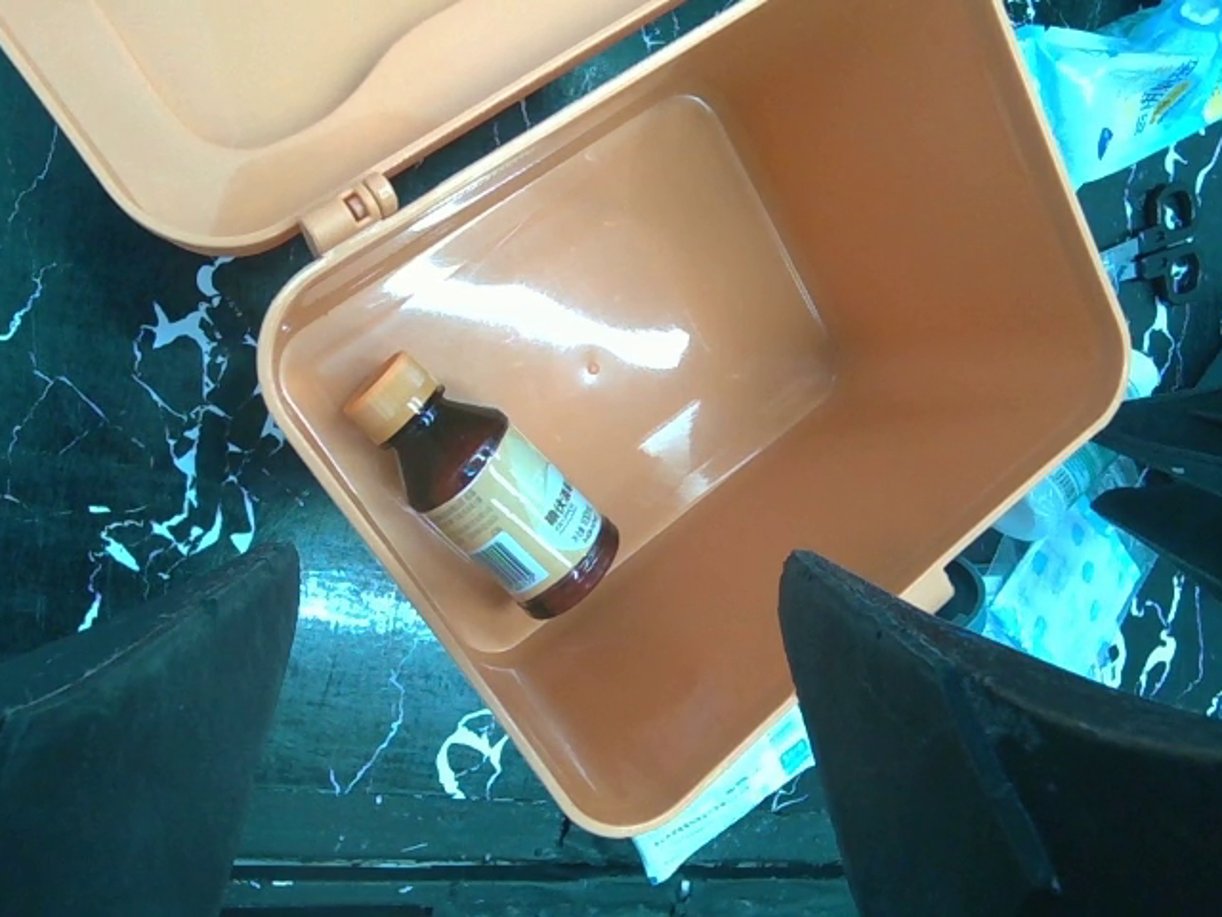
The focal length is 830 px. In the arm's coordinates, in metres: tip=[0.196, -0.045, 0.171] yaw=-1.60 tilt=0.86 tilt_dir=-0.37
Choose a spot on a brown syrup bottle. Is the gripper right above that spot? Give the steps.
Brown syrup bottle: pixel (489, 493)
Where the gripper would land: (399, 489)
Gap right in the image ~ 0.025 m
Gap up in the image ~ 0.000 m
Image right, in the arm's axes = (cos(yaw), sin(yaw)) = (cos(-1.60), sin(-1.60)) = (-0.029, -1.000)
Image up, in the arm's axes = (-sin(yaw), cos(yaw)) = (1.000, -0.029)
Move = gap right * image right + gap up * image up = 0.025 * (-0.029, -1.000) + 0.000 * (1.000, -0.029) = (-0.001, -0.025) m
New position = tip + move = (0.196, -0.045) + (-0.001, -0.025) = (0.195, -0.070) m
Length of the move = sqrt((-0.001)**2 + (-0.025)**2) = 0.025 m
Lined up (within 0.02 m)? 0.025 >= 0.02, so no
